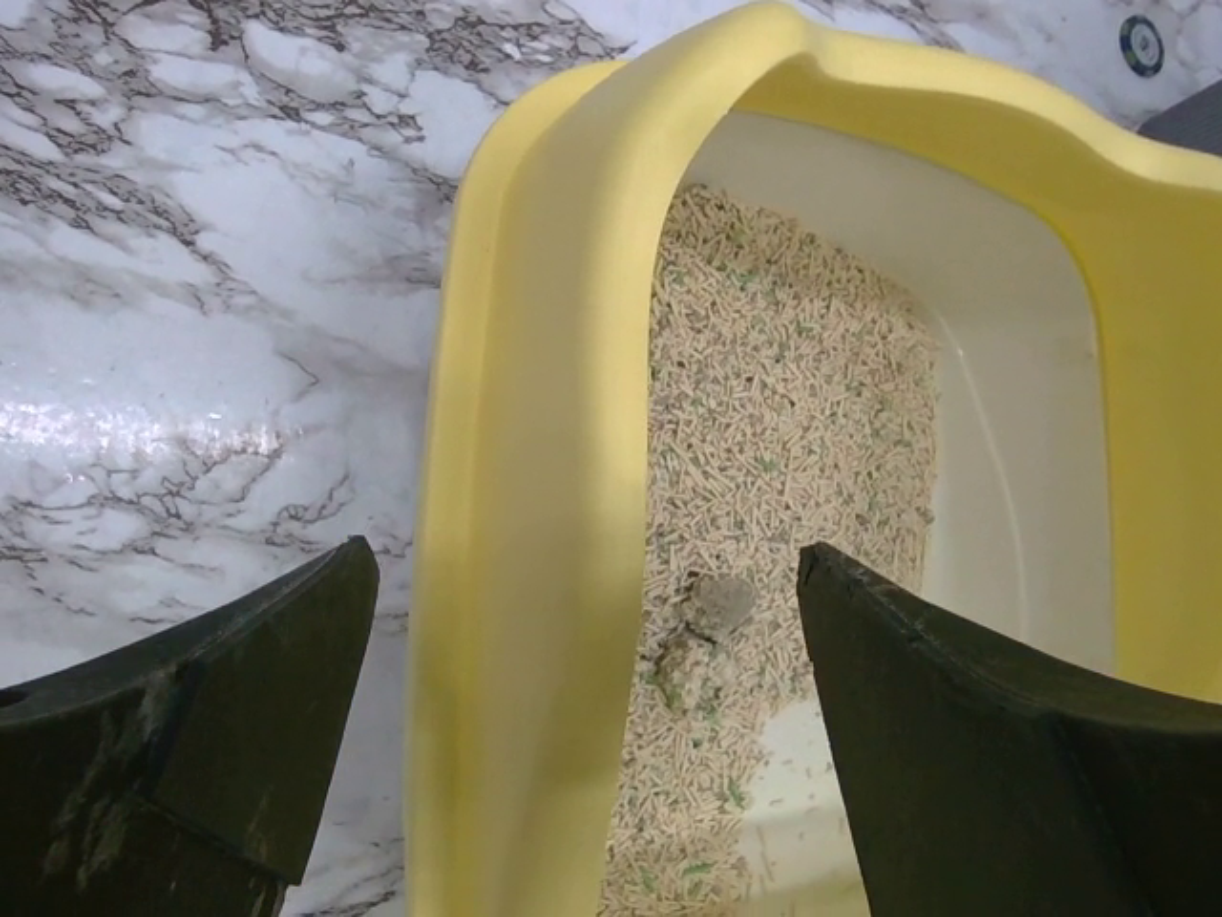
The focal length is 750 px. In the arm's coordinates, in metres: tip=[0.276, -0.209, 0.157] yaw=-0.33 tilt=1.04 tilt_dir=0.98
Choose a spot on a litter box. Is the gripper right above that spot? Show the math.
Litter box: pixel (1051, 234)
Spot straight below the gripper: (584, 561)
Offset right in the picture ≈ 0.218 m
Offset up in the picture ≈ 0.126 m
Picture right, in the arm's axes = (cos(yaw), sin(yaw)) = (cos(-0.33), sin(-0.33)) = (0.946, -0.324)
Picture up, in the arm's axes = (-sin(yaw), cos(yaw)) = (0.324, 0.946)
Move = offset right · picture right + offset up · picture up = 0.218 · (0.946, -0.324) + 0.126 · (0.324, 0.946) = (0.247, 0.049) m
New position = tip + move = (0.276, -0.209) + (0.247, 0.049) = (0.523, -0.160) m
Distance to move = √(0.247² + 0.049²) = 0.252 m
Lined up (within 0.02 m)? 0.252 ≥ 0.02, so no
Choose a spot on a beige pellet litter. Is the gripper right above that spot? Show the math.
Beige pellet litter: pixel (791, 358)
Spot straight below the gripper: (584, 561)
Offset right in the picture ≈ 0.147 m
Offset up in the picture ≈ 0.087 m
Picture right, in the arm's axes = (cos(yaw), sin(yaw)) = (cos(-0.33), sin(-0.33)) = (0.946, -0.324)
Picture up, in the arm's axes = (-sin(yaw), cos(yaw)) = (0.324, 0.946)
Move = offset right · picture right + offset up · picture up = 0.147 · (0.946, -0.324) + 0.087 · (0.324, 0.946) = (0.167, 0.035) m
New position = tip + move = (0.276, -0.209) + (0.167, 0.035) = (0.443, -0.174) m
Distance to move = √(0.167² + 0.035²) = 0.171 m
Lined up (within 0.02 m)? 0.171 ≥ 0.02, so no
